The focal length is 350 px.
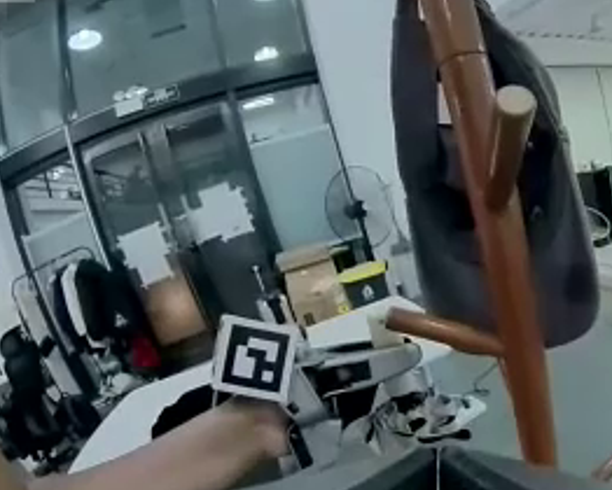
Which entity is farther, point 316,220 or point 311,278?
point 316,220

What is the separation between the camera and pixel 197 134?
3.65 metres

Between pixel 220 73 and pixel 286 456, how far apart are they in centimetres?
392.9

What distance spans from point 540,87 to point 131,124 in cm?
405.7

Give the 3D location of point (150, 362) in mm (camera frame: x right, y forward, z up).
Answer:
(-1558, 3475, -1089)

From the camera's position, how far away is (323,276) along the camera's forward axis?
3277mm

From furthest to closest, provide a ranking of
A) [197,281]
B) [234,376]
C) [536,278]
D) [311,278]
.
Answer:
[197,281] → [311,278] → [234,376] → [536,278]

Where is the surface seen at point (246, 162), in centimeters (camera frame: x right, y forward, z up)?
(-60.7, 370.1, 81.9)

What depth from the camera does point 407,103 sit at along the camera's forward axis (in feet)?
0.81

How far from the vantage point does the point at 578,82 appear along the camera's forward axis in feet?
12.35

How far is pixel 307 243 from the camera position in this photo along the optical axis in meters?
3.78

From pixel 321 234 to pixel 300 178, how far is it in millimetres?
612

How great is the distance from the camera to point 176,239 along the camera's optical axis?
146.20 inches

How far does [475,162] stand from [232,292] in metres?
3.72

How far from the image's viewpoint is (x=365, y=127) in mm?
3490

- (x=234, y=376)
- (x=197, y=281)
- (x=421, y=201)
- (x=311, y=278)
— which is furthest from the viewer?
(x=197, y=281)

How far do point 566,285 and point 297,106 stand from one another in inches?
150.53

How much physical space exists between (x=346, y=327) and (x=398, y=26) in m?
1.10

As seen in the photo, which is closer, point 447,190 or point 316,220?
point 447,190

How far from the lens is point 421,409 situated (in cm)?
32.5

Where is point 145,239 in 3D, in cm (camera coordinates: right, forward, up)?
(-160.4, 370.2, 7.4)

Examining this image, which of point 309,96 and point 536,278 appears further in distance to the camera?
point 309,96

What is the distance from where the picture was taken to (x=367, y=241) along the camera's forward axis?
141.55 inches
